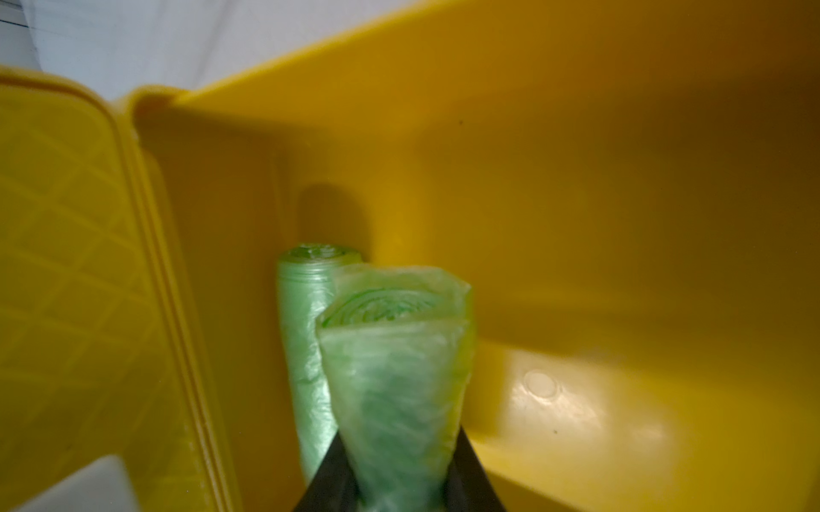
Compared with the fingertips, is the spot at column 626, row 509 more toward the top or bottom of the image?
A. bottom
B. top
A
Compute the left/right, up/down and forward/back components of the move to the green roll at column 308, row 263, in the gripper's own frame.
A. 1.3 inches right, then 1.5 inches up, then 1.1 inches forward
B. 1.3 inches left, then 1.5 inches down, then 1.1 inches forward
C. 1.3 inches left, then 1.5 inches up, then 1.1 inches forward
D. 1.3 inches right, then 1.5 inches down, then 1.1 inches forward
C
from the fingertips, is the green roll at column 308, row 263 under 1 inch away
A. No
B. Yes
A
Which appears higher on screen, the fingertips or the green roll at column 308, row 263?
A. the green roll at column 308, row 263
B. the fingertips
A
